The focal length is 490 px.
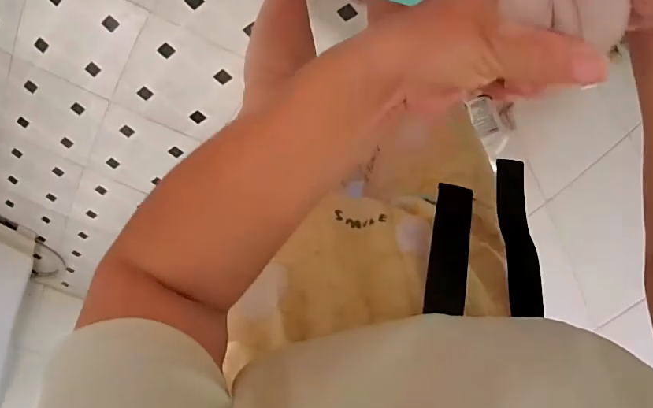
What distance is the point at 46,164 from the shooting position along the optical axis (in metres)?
1.280

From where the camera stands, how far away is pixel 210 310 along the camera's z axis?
0.949 ft

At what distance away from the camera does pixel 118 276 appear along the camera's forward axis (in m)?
0.255

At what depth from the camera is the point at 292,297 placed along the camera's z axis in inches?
15.92

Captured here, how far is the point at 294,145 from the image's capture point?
25.4cm

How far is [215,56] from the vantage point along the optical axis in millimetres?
1057

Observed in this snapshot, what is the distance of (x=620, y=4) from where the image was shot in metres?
0.168
